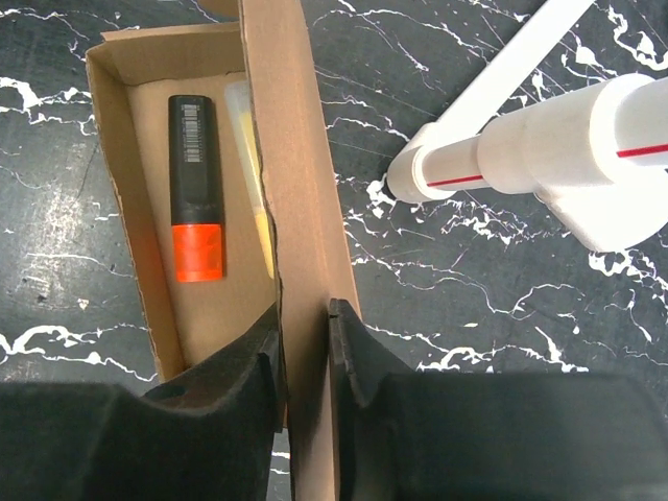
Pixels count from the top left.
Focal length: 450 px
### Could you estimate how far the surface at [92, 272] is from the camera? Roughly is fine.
Its depth is about 25 centimeters.

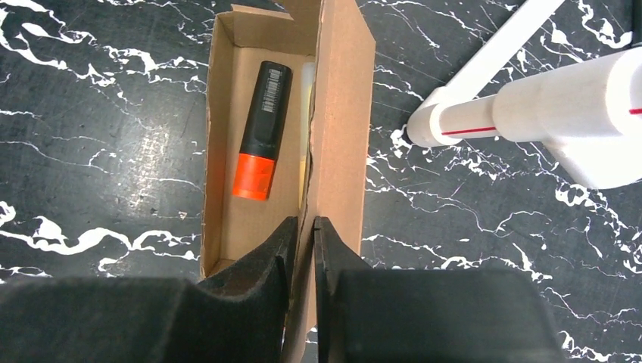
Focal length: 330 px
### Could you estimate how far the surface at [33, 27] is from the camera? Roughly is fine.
Its depth is about 22 centimeters.

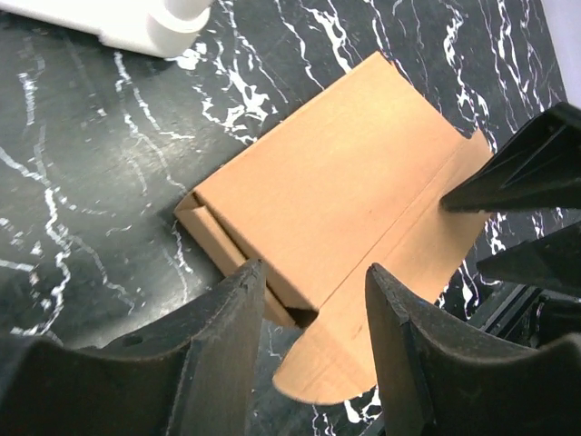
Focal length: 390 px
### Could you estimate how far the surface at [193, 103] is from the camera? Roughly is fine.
Its depth is about 26 centimeters.

